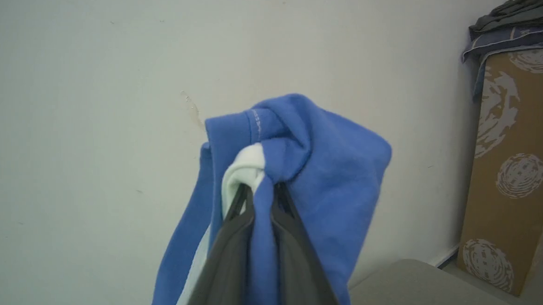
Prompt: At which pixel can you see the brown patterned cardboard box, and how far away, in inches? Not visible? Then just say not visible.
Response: (513, 175), 32.0 in

